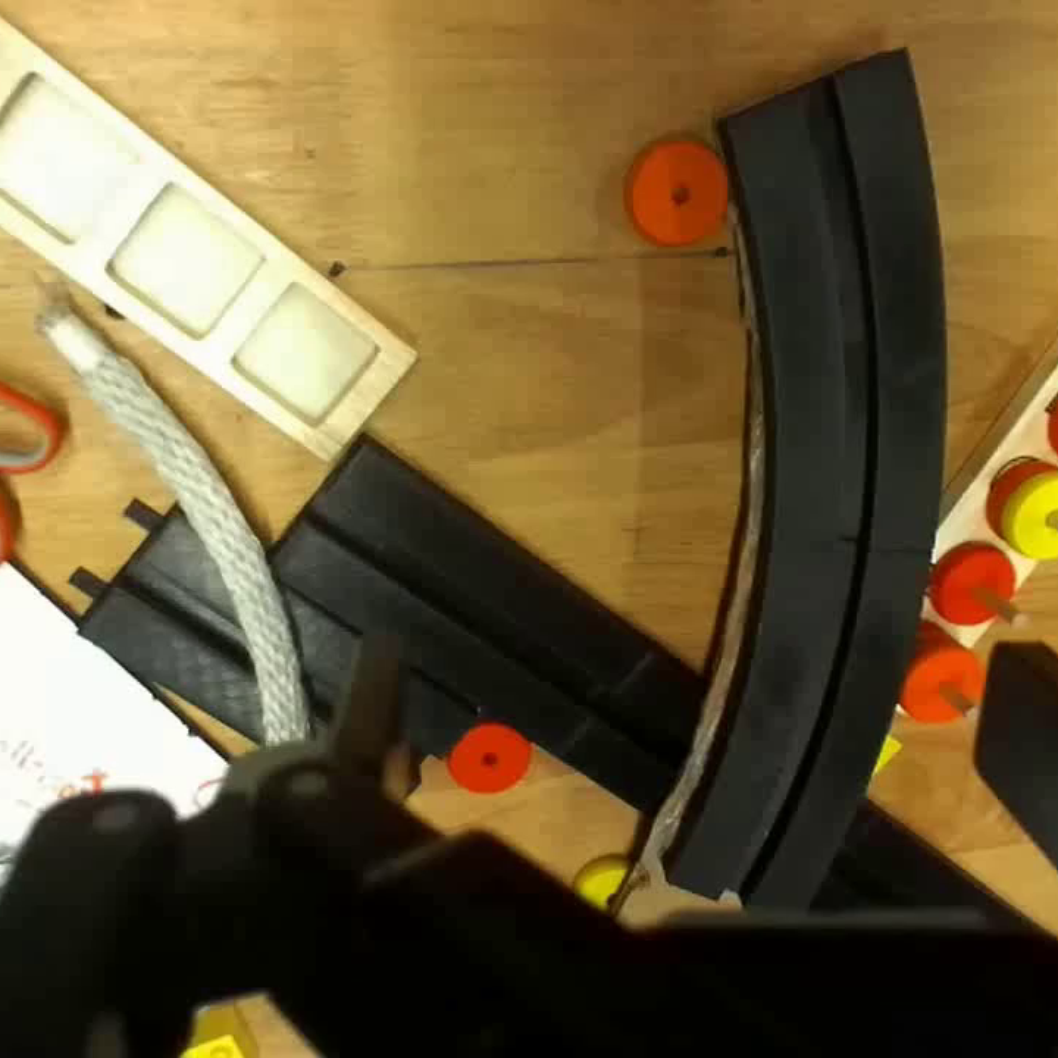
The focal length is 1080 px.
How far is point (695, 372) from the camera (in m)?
0.428
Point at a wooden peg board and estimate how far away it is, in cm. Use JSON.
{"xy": [974, 515], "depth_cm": 46.0}
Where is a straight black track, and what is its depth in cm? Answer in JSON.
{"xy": [494, 588], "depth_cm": 43.6}
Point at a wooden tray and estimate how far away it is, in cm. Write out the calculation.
Pixel: (94, 243)
Opposite edges: (43, 255), (136, 126)
Size in the image = √((136 − 43)² + (255 − 126)²) = 159 px
Real size ≈ 5.4 cm
Depth = focal length × real size ÷ size in the image = 1080 × 5.4 ÷ 159 = 36.7 cm
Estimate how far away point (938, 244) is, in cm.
37.1
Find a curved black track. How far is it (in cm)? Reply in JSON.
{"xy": [832, 485], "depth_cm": 40.3}
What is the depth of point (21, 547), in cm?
40.4
